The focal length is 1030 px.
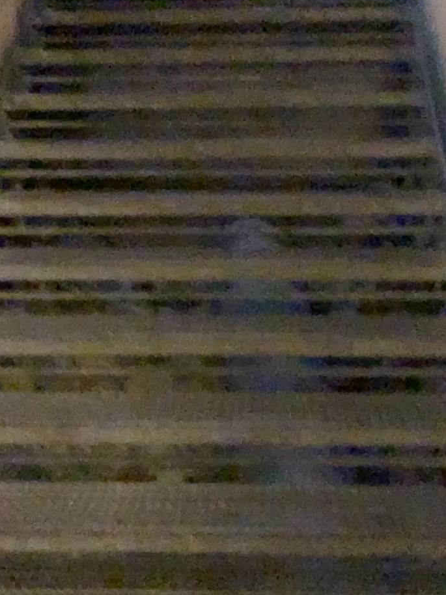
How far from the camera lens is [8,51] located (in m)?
4.32

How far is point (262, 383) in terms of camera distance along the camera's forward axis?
330 centimetres

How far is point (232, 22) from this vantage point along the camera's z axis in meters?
4.45

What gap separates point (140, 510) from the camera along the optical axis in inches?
102

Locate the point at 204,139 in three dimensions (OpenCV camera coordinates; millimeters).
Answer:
(-69, -567, 3701)

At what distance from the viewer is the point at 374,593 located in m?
2.44

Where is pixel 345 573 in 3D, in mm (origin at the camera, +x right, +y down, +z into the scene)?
(301, 680, 2521)

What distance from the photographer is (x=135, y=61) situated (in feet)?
13.8

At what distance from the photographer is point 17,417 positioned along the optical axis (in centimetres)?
278

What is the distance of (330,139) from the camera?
12.1 ft

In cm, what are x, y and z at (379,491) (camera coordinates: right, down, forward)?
(40, 50, 265)

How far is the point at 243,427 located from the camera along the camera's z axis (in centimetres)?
272
